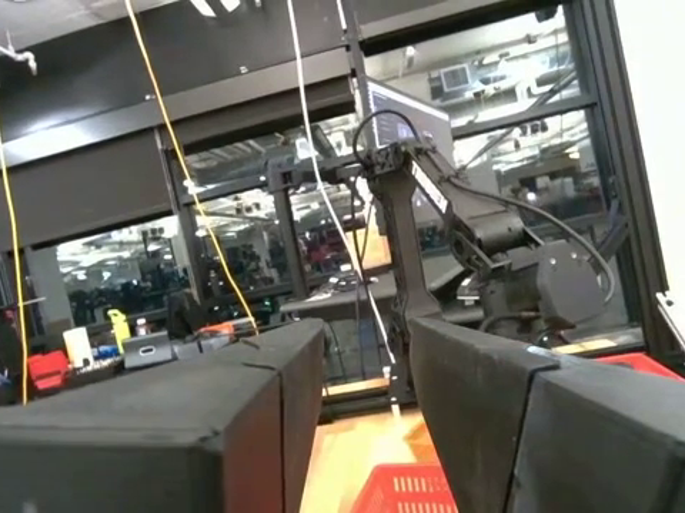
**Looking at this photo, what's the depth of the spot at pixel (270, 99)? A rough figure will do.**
8 ft

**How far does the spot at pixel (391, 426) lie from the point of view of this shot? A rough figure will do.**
2 ft

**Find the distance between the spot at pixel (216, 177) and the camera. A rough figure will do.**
9 ft

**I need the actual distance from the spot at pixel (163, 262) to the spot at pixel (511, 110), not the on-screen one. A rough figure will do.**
7 ft

